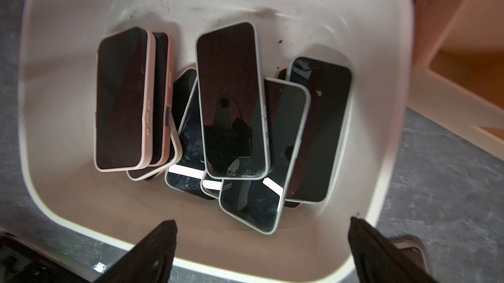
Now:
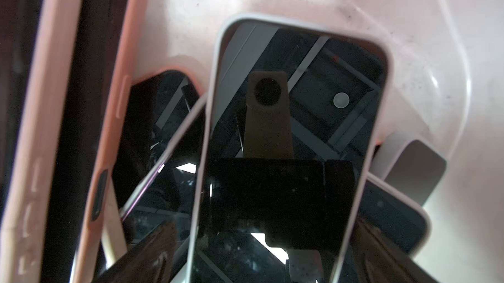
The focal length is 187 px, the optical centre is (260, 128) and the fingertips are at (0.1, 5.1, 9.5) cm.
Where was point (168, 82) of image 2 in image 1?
[192, 75]
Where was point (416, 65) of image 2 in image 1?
[311, 22]
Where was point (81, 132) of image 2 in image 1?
[159, 94]
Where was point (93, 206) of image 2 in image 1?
[166, 120]
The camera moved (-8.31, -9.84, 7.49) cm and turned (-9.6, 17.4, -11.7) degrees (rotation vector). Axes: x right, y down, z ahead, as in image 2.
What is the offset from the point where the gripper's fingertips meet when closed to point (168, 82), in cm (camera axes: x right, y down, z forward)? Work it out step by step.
Same point in image 1: (192, 75)
Lens distortion: small, but non-square pixels can throw off triangulation
Depth by eye ≈ 10.2 cm
Right of the camera ≈ -5.0 cm
Down from the camera ≈ -2.3 cm
From the fingertips = (right, down, depth) − fingertips = (-5.0, -2.3, 10.2) − (0.1, 5.1, 9.5) = (-5.1, -7.4, 0.7) cm
Between the fingers? no
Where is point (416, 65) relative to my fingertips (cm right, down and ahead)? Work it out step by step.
Same point in image 1: (311, 22)
Lens distortion: small
Corrected for the turn = (311, 22) rotated by (9.6, -17.4, 11.7) degrees = (280, -8)
Shift in x = 280 − 416 = -136 px
Pixels from centre = 280 − 260 = 20 px
Depth = (focal length × move right − pixels from centre × move ahead) / shift = (187 × (-8.31) − 20 × 7.49) / (-136) = (-1553.97 − 149.8) / (-136) = -1703.77 / (-136) = 12.5 cm
Right of the camera ≈ 10.5 cm
Down from the camera ≈ -3.9 cm
From the fingertips = (right, down, depth) − fingertips = (10.5, -3.9, 12.5) − (0.1, 5.1, 9.5) = (10.4, -9.0, 3.0) cm
Between the fingers? no
